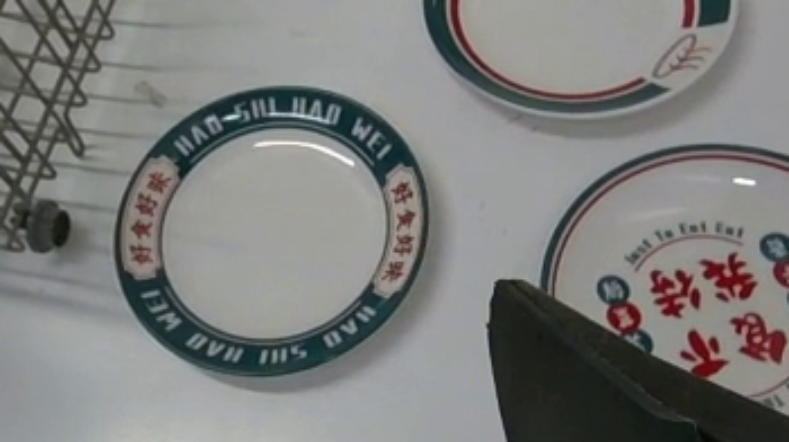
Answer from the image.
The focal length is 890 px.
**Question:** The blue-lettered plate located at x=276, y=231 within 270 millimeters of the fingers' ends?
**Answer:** no

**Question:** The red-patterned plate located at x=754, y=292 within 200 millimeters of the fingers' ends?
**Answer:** no

